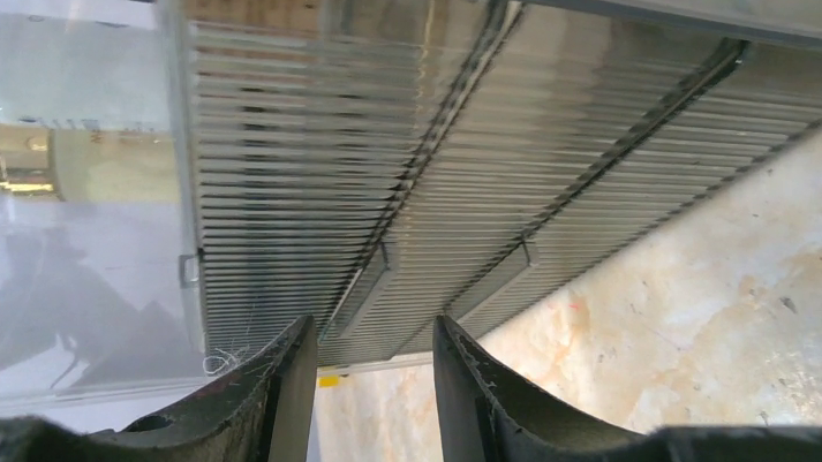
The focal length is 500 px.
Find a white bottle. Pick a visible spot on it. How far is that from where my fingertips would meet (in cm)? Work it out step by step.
Where the fingertips would meet: pixel (375, 324), depth: about 14.9 cm
White bottle: pixel (34, 70), depth: about 19.2 cm
Forward = object depth - fingertip depth = 19.2 - 14.9 = 4.3 cm
Right of the fingertips: about -13.5 cm
Down from the fingertips: about -9.3 cm
Straight-line distance = sqrt(forward^2 + right^2 + down^2) = sqrt(4.3^2 + (-13.5)^2 + (-9.3)^2) = 16.9 cm
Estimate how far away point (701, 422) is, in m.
0.168
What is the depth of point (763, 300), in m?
0.148
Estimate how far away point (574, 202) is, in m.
0.142
